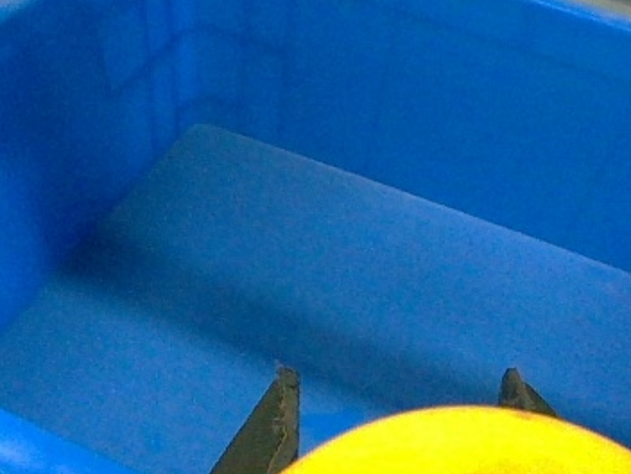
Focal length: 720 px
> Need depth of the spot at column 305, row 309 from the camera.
About 41.1 cm
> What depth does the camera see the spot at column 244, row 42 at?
About 44.1 cm
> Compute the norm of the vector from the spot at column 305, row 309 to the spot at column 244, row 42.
About 16.8 cm
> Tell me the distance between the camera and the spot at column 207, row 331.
About 39.4 cm
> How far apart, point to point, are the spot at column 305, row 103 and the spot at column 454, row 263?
About 13.6 cm
